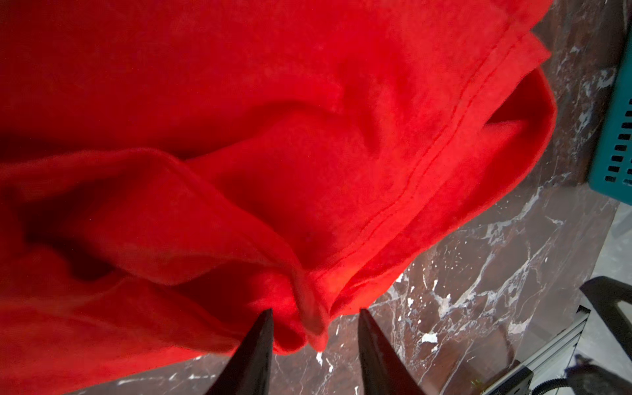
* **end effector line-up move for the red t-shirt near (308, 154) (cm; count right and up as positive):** 0, 6
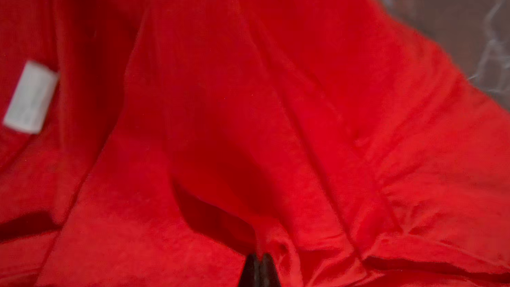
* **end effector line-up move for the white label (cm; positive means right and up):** -9, 6
